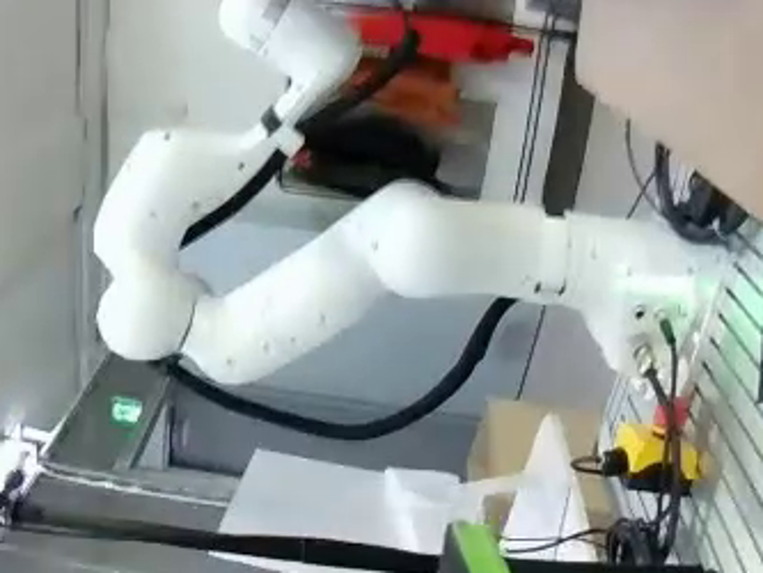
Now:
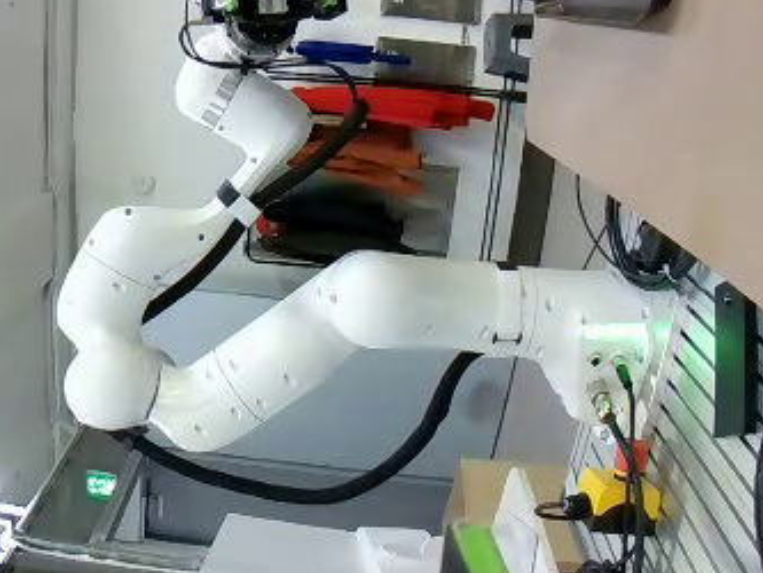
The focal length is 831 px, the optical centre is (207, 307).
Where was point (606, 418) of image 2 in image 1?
[647, 373]
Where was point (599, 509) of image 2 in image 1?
[635, 467]
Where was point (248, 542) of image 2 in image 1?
[275, 480]
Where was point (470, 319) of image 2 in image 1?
[514, 268]
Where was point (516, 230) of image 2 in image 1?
[552, 166]
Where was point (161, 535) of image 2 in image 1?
[186, 463]
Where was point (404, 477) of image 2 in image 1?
[437, 415]
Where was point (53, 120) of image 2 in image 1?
[86, 43]
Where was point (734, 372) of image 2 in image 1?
out of view
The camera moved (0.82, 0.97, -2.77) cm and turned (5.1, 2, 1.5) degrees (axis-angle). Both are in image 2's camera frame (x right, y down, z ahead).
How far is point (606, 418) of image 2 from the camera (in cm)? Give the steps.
Match in image 1: (647, 373)
Lens distortion: too large to triangulate
Depth: about 85.5 cm
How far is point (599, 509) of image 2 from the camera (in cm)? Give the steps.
Match in image 1: (635, 467)
Lens distortion: too large to triangulate
Depth: about 81.2 cm
